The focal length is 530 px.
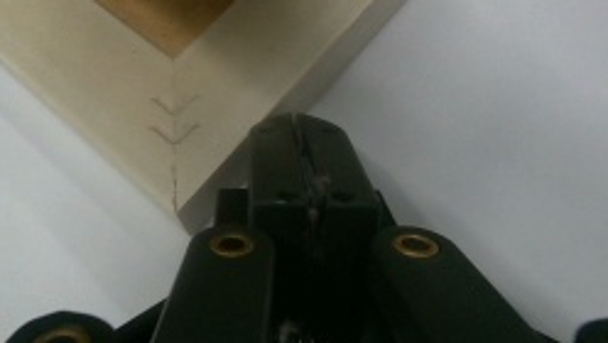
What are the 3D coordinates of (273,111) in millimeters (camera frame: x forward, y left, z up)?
(108, 6, 12)

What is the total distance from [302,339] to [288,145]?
3.2 centimetres

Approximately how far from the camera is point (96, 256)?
97 millimetres

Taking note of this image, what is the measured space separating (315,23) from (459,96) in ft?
0.121

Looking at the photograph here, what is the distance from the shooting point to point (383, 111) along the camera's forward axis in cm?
12.4

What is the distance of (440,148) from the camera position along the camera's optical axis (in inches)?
4.75

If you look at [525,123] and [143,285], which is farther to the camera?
[525,123]

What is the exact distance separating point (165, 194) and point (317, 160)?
0.102 ft

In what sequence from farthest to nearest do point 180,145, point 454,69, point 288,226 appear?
point 454,69 → point 180,145 → point 288,226

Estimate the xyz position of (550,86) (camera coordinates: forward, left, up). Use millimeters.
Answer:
(126, -55, 19)

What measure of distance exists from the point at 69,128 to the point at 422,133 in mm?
77

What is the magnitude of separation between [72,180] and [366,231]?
0.196ft

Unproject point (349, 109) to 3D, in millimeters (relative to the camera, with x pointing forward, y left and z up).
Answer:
(123, -10, 14)

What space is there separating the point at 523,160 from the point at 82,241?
0.094m

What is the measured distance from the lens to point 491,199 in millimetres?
117

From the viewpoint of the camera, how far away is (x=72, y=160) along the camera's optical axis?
104mm

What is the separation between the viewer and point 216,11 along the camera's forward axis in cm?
12.4

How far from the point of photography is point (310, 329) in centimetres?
8.3

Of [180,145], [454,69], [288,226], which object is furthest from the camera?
[454,69]

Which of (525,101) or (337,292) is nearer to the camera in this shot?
(337,292)

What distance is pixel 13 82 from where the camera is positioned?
0.116 meters

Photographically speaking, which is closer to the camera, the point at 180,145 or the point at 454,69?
the point at 180,145

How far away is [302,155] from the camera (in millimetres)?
91
